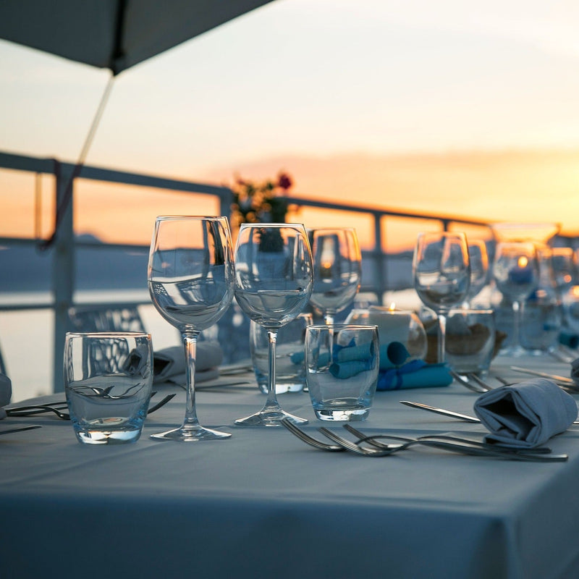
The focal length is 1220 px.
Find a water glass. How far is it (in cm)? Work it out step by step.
Pixel: (108, 384)
Endpoints: (106, 444), (110, 332)
Size in the image = sqrt((110 - 106)^2 + (444 - 332)^2) = 112 px
Physical size: about 9.3 cm
Depth = focal length * physical size / size in the image = 1220 * 9.3 / 112 = 101.3 cm
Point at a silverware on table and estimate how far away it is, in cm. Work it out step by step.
Pixel: (441, 446)
Endpoints: (318, 429), (567, 457)
Size in the image = sqrt((567 - 318)^2 + (457 - 429)^2) = 251 px
Physical size: about 20.0 cm
Depth = focal length * physical size / size in the image = 1220 * 20.0 / 251 = 97.2 cm
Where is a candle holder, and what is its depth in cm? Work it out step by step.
Pixel: (394, 327)
Endpoints: (352, 310), (426, 343)
Size in the image = sqrt((426 - 352)^2 + (343 - 310)^2) = 81 px
Physical size: about 9.6 cm
Depth = focal length * physical size / size in the image = 1220 * 9.6 / 81 = 144.6 cm
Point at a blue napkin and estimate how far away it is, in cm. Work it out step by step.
Pixel: (408, 370)
Endpoints: (380, 364), (451, 380)
Size in the image = sqrt((451 - 380)^2 + (380 - 364)^2) = 73 px
Physical size: about 8.4 cm
Depth = focal length * physical size / size in the image = 1220 * 8.4 / 73 = 140.4 cm
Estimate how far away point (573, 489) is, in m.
0.930
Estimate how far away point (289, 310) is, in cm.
112.0
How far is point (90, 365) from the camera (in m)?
1.010
